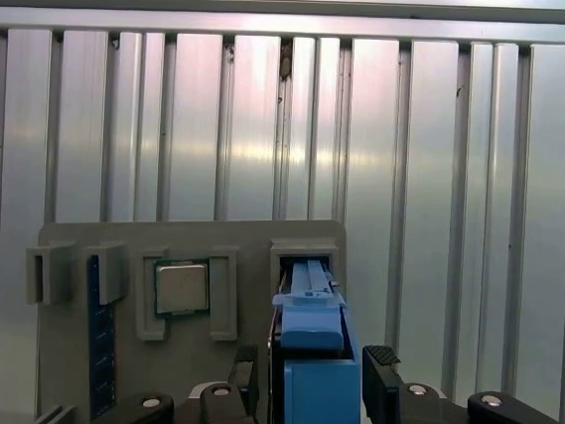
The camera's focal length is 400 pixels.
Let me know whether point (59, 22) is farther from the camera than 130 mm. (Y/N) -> Y
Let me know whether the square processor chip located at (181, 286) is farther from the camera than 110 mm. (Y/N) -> Y
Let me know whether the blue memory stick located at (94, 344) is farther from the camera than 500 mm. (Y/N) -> N
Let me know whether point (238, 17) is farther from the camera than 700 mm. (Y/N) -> N
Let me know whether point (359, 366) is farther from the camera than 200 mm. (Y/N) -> N
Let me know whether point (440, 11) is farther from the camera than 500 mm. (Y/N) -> N
